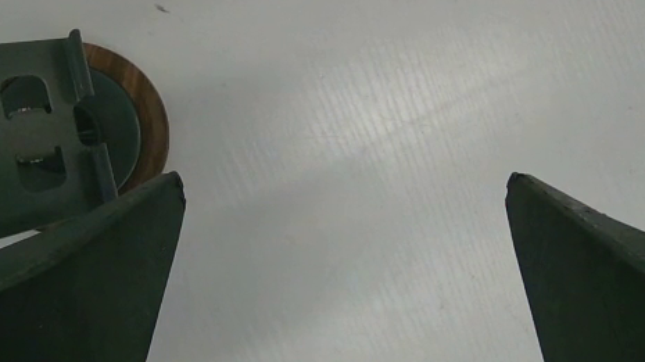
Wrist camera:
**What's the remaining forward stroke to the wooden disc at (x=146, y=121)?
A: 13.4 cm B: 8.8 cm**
B

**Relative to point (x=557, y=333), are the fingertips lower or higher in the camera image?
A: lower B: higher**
B

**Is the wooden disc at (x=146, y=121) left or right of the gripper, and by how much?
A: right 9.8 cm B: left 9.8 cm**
B

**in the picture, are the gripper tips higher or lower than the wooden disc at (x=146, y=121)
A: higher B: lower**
B

